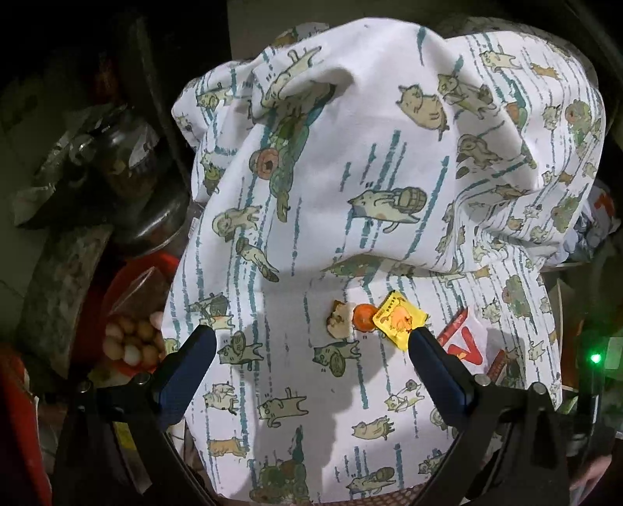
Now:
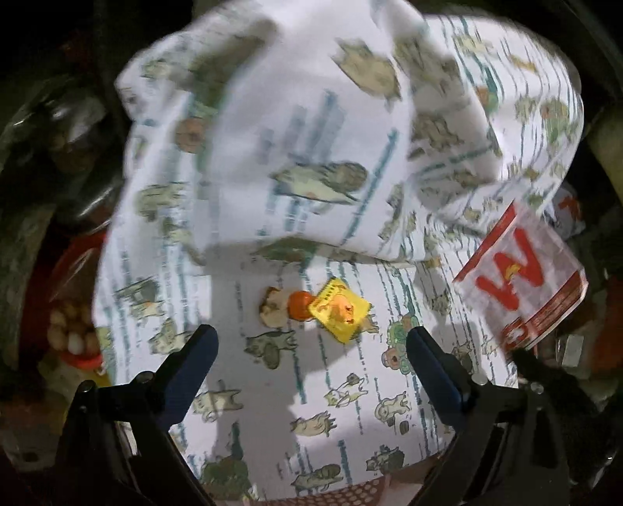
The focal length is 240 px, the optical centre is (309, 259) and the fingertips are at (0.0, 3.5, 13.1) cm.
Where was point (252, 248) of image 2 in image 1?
[327, 264]
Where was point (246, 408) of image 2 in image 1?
[310, 413]
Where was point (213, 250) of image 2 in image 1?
[291, 267]
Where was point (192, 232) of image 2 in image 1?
[265, 251]
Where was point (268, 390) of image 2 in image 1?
[333, 397]
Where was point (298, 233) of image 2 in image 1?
[370, 250]
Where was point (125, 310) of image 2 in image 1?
[194, 324]
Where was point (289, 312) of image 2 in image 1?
[354, 324]
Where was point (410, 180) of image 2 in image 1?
[460, 197]
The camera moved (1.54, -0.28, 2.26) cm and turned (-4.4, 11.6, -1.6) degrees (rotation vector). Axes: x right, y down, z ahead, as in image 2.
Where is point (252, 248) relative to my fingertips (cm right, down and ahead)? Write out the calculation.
Same point in image 1: (327, 264)
Lens distortion: small
Corrected for the turn = (327, 264) rotated by (4.4, -11.6, 1.6) degrees = (278, 245)
Disparity in x = 278 − 252 = 26 px
Pixels from centre = 278 − 309 = -31 px
Depth = (focal length × move right − pixels from centre × move ahead) ÷ disparity = (240 × 1.54 − (-31) × 2.26) ÷ 26 = (369.6 − (-70.06)) ÷ 26 = 439.66 ÷ 26 = 16.9 cm
Right of the camera = (x − centre x) × depth ÷ focal length = (252 − 309) × 16.9 ÷ 240 = -4.0 cm
Down from the camera = (y − centre y) × depth ÷ focal length = (248 − 259) × 16.9 ÷ 240 = -0.8 cm
From the fingertips = (right, down, depth) − fingertips = (-4.0, -0.8, 16.9) − (0.0, 3.5, 13.1) = (-4.0, -4.3, 3.8) cm
Between the fingers? no
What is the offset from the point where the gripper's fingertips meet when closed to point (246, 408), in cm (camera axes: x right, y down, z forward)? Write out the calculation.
Same point in image 1: (310, 413)
Lens distortion: noticeable, but triangulation still works here
Corrected for the turn = (310, 413) rotated by (4.4, -11.6, 1.6) degrees = (258, 390)
Disparity in y = 390 − 408 = -18 px
Pixels from centre = 390 − 259 = 131 px
Depth = (focal length × move down − pixels from centre × move ahead) ÷ disparity = (240 × (-0.28) − 131 × 2.26) ÷ (-18) = (-67.2 − 296.06) ÷ (-18) = -363.26 ÷ (-18) = 20.2 cm
Right of the camera ≈ -6.4 cm
Down from the camera ≈ 15.0 cm
From the fingertips = (right, down, depth) − fingertips = (-6.4, 15.0, 20.2) − (0.0, 3.5, 13.1) = (-6.4, 11.5, 7.1) cm
Between the fingers? no
